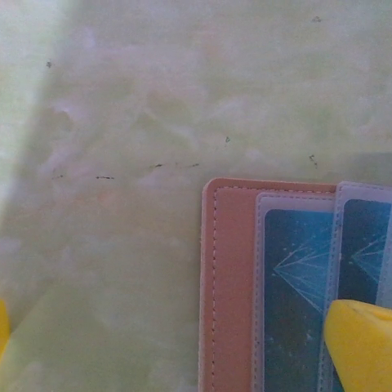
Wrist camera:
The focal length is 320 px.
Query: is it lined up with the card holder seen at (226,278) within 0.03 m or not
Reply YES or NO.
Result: YES
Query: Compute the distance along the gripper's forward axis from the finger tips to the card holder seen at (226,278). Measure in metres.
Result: 0.006
